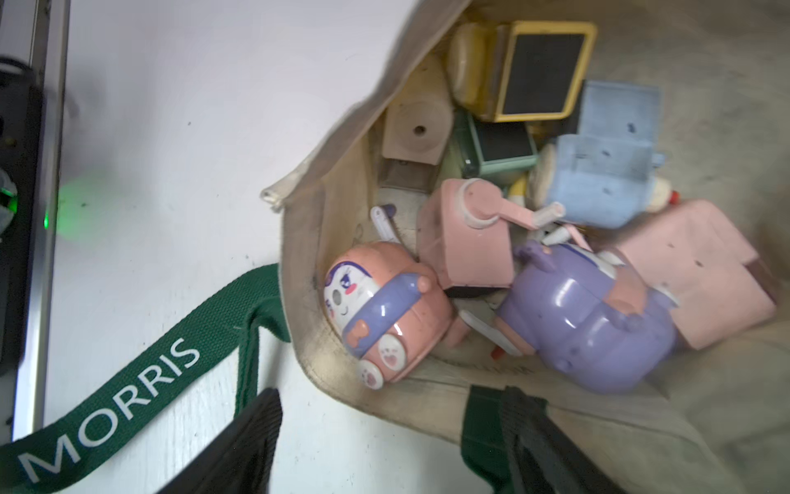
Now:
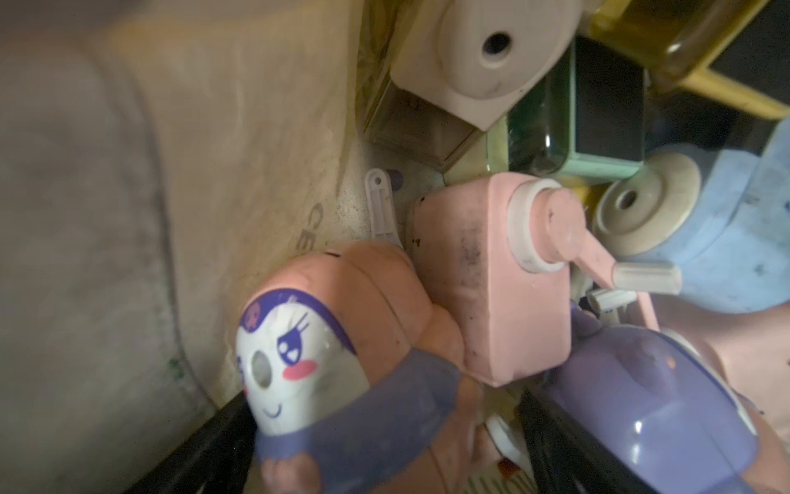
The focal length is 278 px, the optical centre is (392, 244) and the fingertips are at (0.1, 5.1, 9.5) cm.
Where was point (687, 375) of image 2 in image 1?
[566, 257]
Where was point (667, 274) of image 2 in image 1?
[551, 208]
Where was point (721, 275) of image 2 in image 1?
[588, 200]
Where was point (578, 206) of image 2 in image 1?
[494, 187]
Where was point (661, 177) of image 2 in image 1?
[542, 159]
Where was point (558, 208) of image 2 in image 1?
[476, 190]
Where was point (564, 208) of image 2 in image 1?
[481, 189]
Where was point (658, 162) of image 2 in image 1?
[541, 151]
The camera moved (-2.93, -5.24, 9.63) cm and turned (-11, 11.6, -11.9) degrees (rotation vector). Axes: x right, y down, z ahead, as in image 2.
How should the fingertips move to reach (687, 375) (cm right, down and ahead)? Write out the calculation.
Same point in image 1: (566, 257)
Lens distortion: small
Corrected for the turn = (566, 257) rotated by (11, -11.6, 11.9) degrees = (495, 232)
Parallax in x = 495 − 687 = -192 px
Pixels from centre = 495 − 392 = 103 px
Depth = (focal length × move right − pixels from centre × move ahead) / parallax = (278 × (-2.93) − 103 × 9.63) / (-192) = (-814.54 − 991.89) / (-192) = -1806.43 / (-192) = 9.4 cm
Right of the camera ≈ 10.1 cm
Down from the camera ≈ 4.2 cm
From the fingertips = (right, down, depth) − fingertips = (10.1, 4.2, 9.4) − (0.1, 5.1, 9.5) = (10.0, -0.9, -0.1) cm
Between the fingers? no
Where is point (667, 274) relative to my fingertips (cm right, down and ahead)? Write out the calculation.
Same point in image 1: (551, 208)
Lens distortion: small
Corrected for the turn = (551, 208) rotated by (11, -11.6, 11.9) degrees = (496, 184)
Parallax in x = 496 − 667 = -171 px
Pixels from centre = 496 − 392 = 104 px
Depth = (focal length × move right − pixels from centre × move ahead) / parallax = (278 × (-2.93) − 104 × 9.63) / (-171) = (-814.54 − 1001.52) / (-171) = -1816.06 / (-171) = 10.6 cm
Right of the camera = (x − centre x) × depth / focal length = (667 − 392) × 10.6 / 278 = 10.5 cm
Down from the camera = (y − centre y) × depth / focal length = (274 − 244) × 10.6 / 278 = 1.1 cm
From the fingertips = (right, down, depth) − fingertips = (10.5, 1.1, 10.6) − (0.1, 5.1, 9.5) = (10.4, -4.0, 1.1) cm
Between the fingers? no
